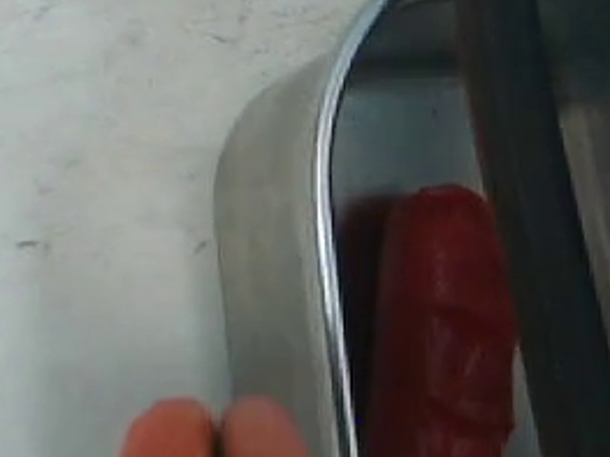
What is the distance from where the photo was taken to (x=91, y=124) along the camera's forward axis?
0.209 metres

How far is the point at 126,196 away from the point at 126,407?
0.039 meters

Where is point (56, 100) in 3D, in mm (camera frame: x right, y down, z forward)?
(-46, -23, 206)

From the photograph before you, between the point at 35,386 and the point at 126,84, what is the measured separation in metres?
0.058

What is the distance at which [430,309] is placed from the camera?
8.49 inches

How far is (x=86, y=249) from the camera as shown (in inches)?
8.18

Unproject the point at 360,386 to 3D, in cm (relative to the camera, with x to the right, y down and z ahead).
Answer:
(1.1, 3.1, 22.9)

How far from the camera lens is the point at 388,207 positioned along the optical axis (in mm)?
238

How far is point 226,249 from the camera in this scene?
0.212 m

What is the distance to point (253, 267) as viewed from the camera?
0.634ft

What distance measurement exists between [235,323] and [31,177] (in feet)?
0.151

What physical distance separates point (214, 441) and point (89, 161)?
113mm

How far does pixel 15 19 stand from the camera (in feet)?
0.666

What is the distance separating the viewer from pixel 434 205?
0.742 feet

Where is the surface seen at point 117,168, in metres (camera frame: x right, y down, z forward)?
(-0.035, -0.011, 0.211)

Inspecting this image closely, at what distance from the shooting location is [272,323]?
0.184 m

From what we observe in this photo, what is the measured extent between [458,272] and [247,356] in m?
0.044
